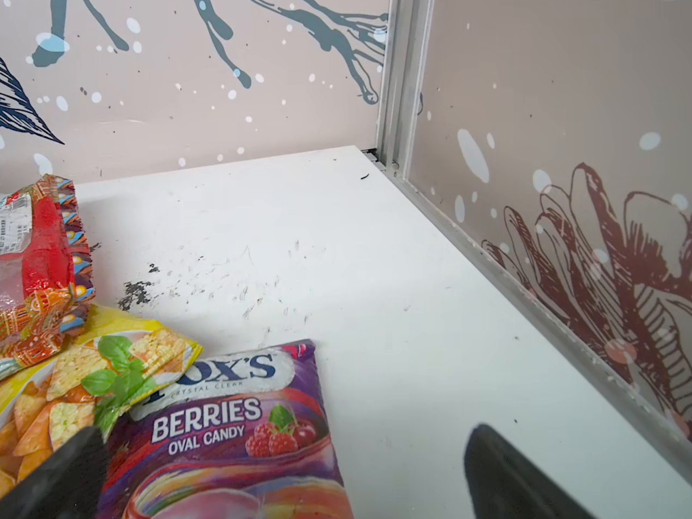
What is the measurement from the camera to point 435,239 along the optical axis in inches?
14.07

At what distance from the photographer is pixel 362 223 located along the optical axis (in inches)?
14.51

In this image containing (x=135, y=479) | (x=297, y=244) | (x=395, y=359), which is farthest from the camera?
(x=297, y=244)

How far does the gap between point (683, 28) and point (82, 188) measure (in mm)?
528

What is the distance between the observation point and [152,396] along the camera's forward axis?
7.26 inches

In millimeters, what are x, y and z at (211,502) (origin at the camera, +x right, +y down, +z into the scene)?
(-56, 94, 150)

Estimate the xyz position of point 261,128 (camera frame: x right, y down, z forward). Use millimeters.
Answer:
(-114, -164, 469)

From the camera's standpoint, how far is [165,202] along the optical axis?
14.83 inches

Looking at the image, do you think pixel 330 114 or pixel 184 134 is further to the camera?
pixel 330 114

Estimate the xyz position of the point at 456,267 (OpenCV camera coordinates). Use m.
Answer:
(0.090, 0.005, 0.329)

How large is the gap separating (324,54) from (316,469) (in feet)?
1.411

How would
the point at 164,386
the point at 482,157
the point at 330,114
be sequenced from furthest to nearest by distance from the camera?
the point at 330,114 → the point at 482,157 → the point at 164,386

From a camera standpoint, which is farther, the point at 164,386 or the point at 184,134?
the point at 184,134

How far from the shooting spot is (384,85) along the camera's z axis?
1.605ft

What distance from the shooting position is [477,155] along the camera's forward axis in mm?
400

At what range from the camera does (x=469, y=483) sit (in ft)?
0.339

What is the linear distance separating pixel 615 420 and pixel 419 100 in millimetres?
372

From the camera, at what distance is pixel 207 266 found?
1.005 feet

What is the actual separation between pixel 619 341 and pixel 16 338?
40.6cm

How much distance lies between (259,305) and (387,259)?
0.119 metres

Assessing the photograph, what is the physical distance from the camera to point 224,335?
25.4cm

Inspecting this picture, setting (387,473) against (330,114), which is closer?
(387,473)

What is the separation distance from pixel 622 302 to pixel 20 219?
0.463 m
